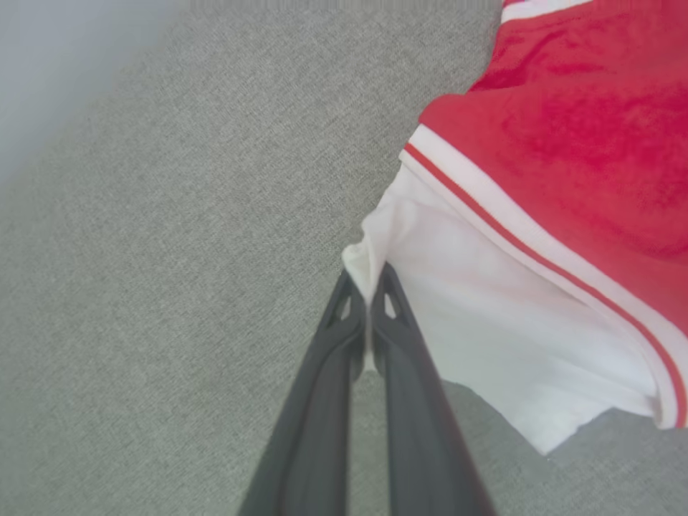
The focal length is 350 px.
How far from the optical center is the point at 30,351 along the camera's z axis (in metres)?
0.222

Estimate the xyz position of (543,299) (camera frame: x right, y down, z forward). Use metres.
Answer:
(0.081, 0.017, 0.135)

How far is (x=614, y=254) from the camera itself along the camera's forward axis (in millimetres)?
130

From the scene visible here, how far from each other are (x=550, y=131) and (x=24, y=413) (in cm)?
32.2

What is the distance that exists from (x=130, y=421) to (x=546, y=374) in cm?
20.5

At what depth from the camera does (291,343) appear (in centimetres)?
17.0

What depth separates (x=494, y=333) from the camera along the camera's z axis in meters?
0.138

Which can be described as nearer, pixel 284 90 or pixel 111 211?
pixel 284 90

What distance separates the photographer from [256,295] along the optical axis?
0.177 metres

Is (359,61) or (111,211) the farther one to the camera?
(111,211)

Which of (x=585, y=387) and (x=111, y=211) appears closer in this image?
(x=585, y=387)

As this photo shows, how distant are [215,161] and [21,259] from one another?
0.492 ft

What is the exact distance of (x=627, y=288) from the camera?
12.6 cm

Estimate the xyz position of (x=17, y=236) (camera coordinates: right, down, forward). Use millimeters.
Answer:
(-210, -14, 241)

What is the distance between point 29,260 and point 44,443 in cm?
10.9

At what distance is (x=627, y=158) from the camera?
0.434 ft

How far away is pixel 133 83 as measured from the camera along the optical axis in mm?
227

